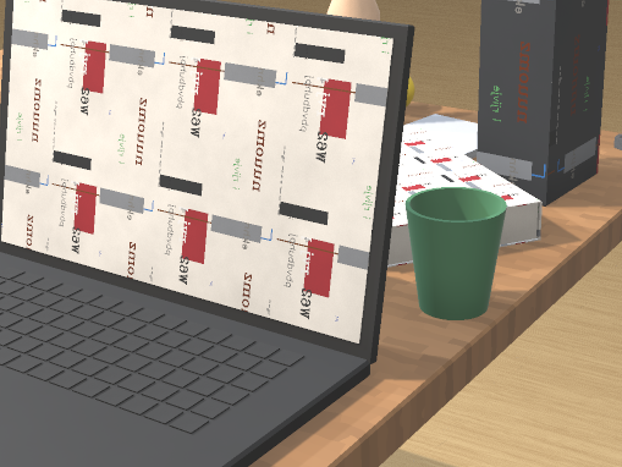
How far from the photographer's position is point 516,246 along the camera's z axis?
100.0 centimetres

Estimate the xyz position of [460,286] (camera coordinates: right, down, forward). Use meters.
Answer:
(0.099, 0.035, 0.868)

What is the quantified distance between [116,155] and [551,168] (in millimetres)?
373

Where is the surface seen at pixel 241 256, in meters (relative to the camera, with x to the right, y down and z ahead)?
(-0.046, 0.015, 0.850)

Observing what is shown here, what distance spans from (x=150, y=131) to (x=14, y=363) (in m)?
0.18

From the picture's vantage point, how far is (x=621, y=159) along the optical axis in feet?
3.89

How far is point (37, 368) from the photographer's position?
2.625 feet

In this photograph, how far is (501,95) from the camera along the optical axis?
1069 mm

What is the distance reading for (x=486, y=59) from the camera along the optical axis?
1.07 m

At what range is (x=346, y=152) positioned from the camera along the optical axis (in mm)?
795

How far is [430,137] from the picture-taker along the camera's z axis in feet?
3.78

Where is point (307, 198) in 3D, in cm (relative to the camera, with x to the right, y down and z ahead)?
(-0.2, -2.2, 81.5)

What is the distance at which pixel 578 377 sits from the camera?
98.81 inches

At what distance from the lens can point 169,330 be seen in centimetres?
84.8

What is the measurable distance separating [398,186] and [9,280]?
314 mm

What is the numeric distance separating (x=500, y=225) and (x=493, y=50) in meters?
0.24
